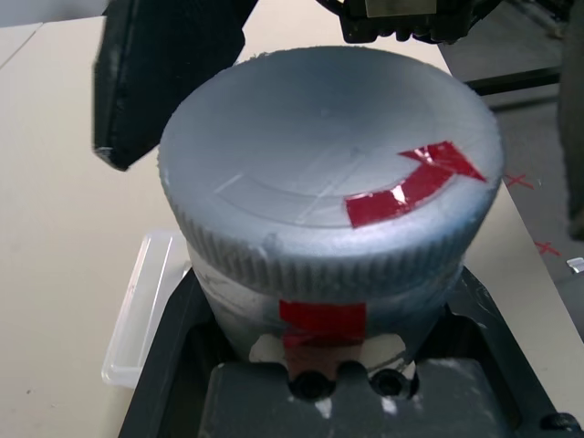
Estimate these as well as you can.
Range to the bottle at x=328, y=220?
roughly 0.053 metres
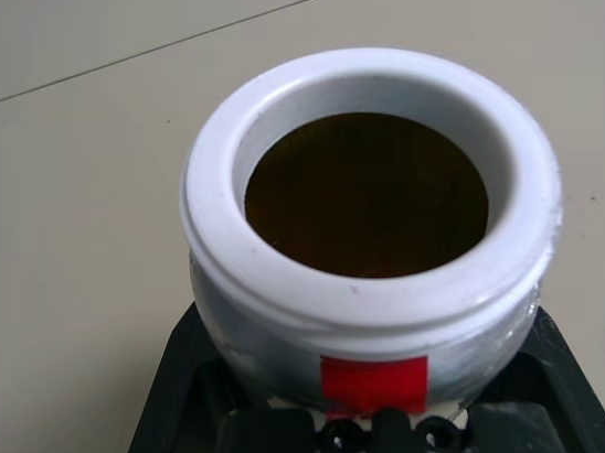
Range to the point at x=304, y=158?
roughly 0.088 metres
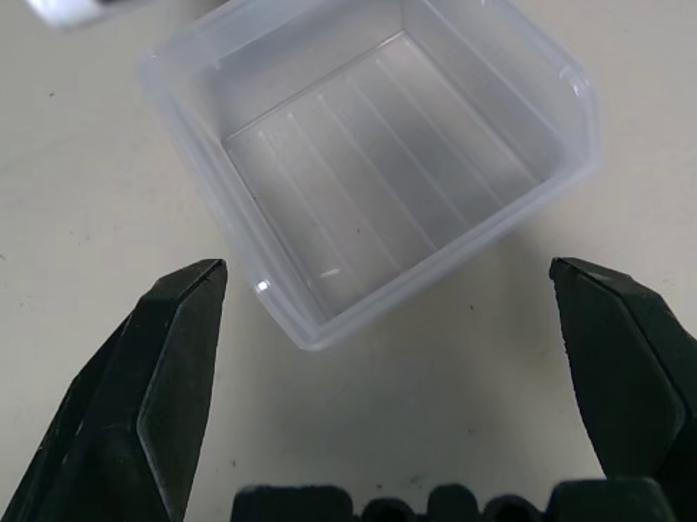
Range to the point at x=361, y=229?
roughly 0.166 metres
